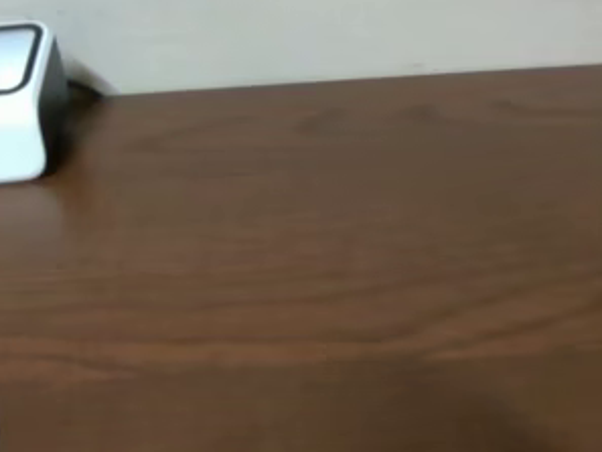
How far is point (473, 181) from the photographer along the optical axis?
0.441m

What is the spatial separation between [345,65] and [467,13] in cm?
11.6

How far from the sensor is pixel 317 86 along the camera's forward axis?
0.589 metres

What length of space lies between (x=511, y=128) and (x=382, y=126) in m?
0.099

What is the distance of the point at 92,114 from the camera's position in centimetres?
57.4

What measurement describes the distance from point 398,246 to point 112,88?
0.346 m

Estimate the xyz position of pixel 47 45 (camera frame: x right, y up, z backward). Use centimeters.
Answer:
(-19.5, 13.9, -50.0)

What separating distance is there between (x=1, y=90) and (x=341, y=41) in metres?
0.283

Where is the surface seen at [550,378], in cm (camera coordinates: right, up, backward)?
(11.3, -6.8, -30.1)

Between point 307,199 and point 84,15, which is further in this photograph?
point 84,15

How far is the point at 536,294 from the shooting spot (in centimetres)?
34.7

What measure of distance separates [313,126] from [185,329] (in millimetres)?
233

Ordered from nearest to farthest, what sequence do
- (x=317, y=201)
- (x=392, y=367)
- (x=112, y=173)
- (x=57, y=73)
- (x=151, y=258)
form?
(x=392, y=367), (x=151, y=258), (x=317, y=201), (x=112, y=173), (x=57, y=73)

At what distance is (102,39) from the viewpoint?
0.579m

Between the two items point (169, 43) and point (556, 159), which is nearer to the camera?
point (556, 159)

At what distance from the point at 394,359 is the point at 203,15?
37.3 centimetres

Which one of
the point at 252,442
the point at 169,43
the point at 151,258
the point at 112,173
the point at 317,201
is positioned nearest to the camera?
the point at 252,442

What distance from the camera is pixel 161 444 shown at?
0.289 metres

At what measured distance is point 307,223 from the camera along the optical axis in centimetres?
41.6

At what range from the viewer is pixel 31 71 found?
0.477m

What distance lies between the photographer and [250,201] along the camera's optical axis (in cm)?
44.1

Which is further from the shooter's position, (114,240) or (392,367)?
(114,240)

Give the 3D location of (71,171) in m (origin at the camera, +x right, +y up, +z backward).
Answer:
(-0.172, 0.041, -0.494)
